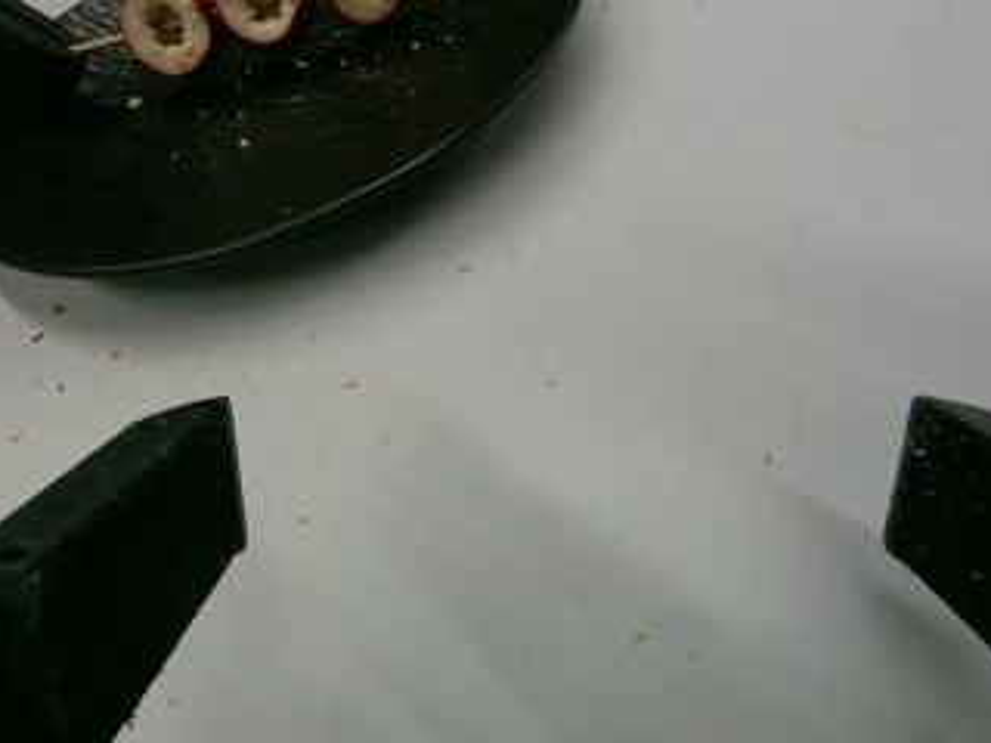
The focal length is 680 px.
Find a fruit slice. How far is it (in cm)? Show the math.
Location: (171, 38)
Edge pixels: (125, 38), (212, 38)
Size in the image = 212 − 125 = 87 px
True size ≈ 2.7 cm
Depth = focal length × true size ÷ size in the image = 680 × 2.7 ÷ 87 = 21.1 cm
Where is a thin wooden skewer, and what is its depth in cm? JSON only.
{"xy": [103, 41], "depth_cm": 23.4}
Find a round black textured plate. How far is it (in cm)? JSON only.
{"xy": [156, 178], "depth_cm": 19.8}
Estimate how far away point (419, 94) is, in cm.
19.1
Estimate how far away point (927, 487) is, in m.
0.081
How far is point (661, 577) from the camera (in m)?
0.111
